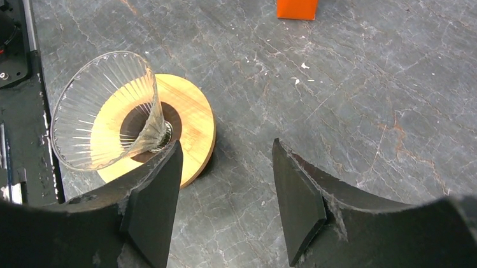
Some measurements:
Input: Is the round tan wooden collar at (186, 110) at a distance of less than 8 inches from the tips of the gripper fingers?
Output: Yes.
